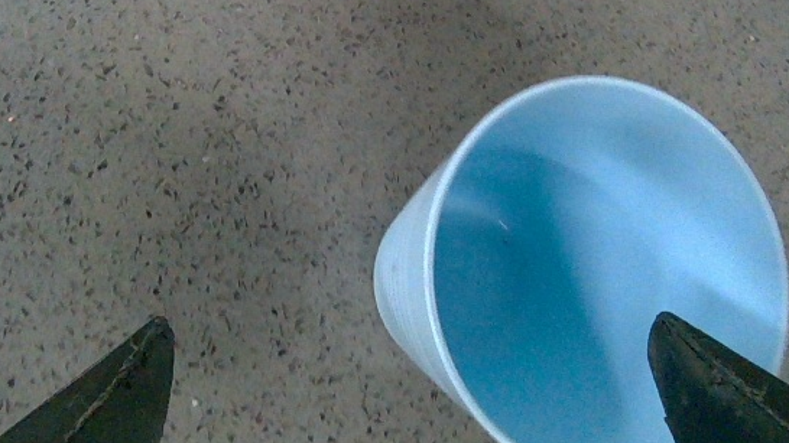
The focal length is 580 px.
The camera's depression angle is 72°.
